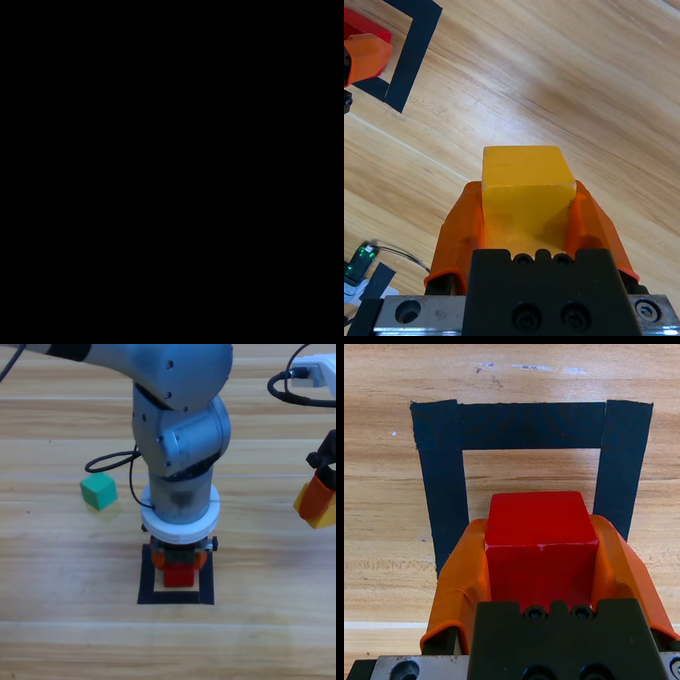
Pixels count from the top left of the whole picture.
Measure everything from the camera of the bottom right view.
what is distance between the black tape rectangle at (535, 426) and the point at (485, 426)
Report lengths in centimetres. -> roughly 2.2 cm
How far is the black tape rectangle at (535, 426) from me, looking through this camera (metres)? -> Close to 0.136 m.
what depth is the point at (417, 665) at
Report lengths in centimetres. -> 7.7 cm from the camera.
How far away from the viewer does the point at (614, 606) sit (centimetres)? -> It's about 7.8 cm away.
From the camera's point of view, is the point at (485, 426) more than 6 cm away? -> yes
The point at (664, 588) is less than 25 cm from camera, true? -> yes
